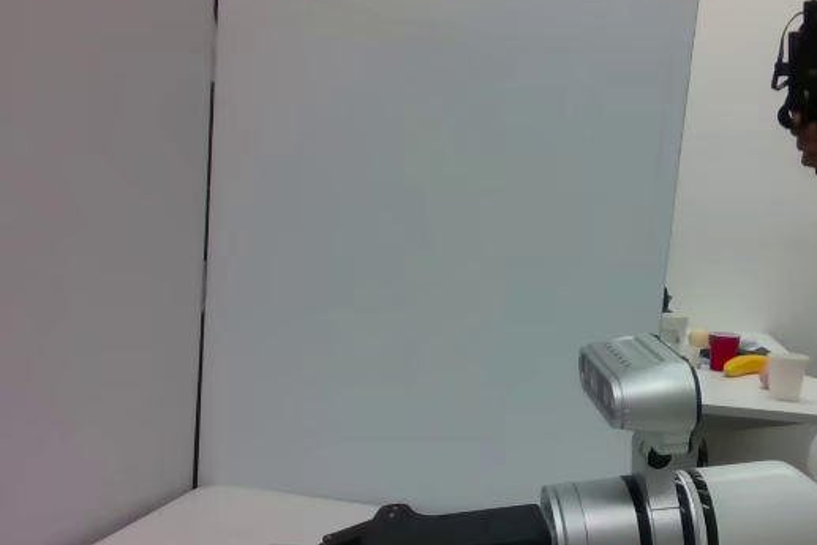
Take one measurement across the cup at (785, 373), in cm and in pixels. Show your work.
Real size: about 8.8 cm
Opposite edges: (783, 400), (788, 355)
Size in pixels = sqrt((788 - 783)^2 + (400 - 355)^2) = 45 px
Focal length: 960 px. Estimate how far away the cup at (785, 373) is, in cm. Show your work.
Depth = focal length * real size / size in pixels = 960 * 8.8 / 45 = 187.7 cm
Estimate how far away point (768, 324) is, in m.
2.560
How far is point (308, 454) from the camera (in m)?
0.870
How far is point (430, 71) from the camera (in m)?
0.809
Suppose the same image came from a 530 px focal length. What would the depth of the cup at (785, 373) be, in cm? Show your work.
Depth = focal length * real size / size in pixels = 530 * 8.8 / 45 = 103.6 cm
